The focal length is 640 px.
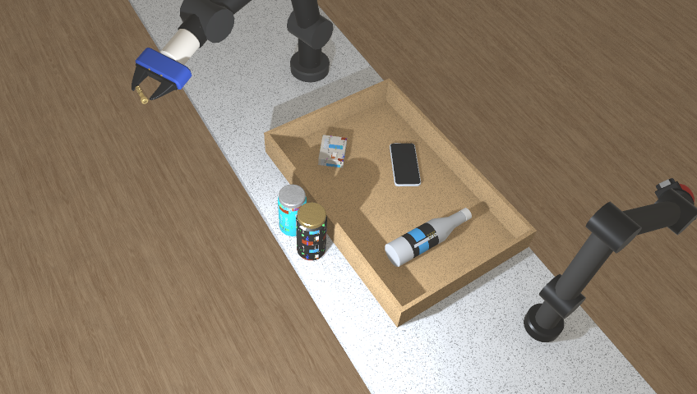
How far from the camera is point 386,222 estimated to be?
1.582 meters

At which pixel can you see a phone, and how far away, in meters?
[404, 165], 1.683 meters

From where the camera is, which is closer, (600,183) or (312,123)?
(312,123)

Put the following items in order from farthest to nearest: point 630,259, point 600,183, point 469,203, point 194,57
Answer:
point 600,183
point 630,259
point 194,57
point 469,203

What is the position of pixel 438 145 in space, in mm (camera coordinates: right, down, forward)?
(240, -137, 1696)

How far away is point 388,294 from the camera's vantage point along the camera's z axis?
4.536 feet

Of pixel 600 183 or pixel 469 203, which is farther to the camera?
pixel 600 183

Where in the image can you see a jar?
(311, 231)

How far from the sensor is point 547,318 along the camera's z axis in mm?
1365

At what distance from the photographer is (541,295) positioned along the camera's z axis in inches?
52.24

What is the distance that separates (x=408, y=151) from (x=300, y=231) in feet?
1.465

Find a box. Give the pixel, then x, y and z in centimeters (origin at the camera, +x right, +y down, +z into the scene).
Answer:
(332, 151), at (-4.2, -12.0, 167.3)

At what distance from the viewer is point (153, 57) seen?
144.7cm

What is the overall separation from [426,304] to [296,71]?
31.82 inches

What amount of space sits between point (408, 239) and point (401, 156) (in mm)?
300

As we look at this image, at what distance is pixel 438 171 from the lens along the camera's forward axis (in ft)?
5.537

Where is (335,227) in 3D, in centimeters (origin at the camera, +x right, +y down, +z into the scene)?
(-3.0, 7.2, 148.2)

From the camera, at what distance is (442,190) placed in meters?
1.649

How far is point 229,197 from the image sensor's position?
2577 mm

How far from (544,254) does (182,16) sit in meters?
1.661
